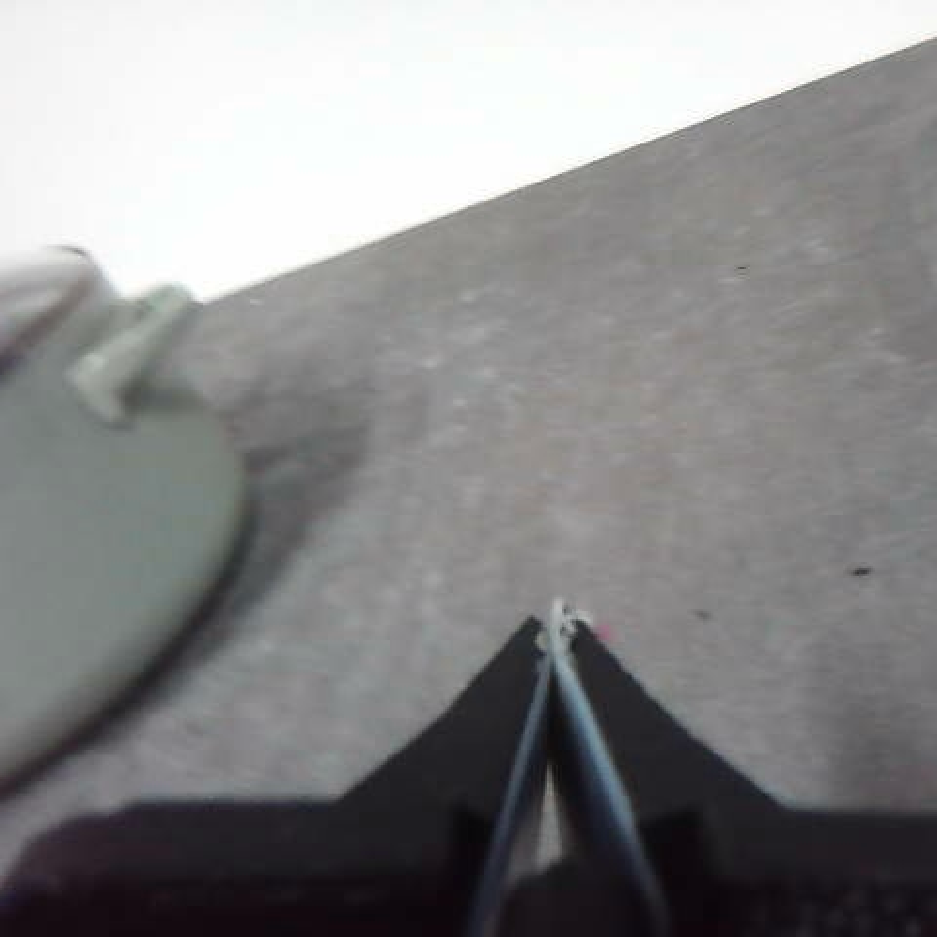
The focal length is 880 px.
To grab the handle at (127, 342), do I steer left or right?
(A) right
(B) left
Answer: (B)
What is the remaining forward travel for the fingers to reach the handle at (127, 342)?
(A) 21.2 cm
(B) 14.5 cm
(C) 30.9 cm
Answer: (A)
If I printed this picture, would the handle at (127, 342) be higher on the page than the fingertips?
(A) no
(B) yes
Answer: (B)
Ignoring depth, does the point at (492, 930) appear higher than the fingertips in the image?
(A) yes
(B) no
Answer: (B)
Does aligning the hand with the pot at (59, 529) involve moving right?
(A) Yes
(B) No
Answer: (B)
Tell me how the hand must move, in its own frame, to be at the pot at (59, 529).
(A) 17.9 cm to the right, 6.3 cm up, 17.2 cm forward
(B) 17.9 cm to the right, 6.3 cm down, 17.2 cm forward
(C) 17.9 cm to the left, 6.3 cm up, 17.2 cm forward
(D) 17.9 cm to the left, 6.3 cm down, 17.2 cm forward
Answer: (D)
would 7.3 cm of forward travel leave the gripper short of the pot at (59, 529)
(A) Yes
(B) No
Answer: (A)
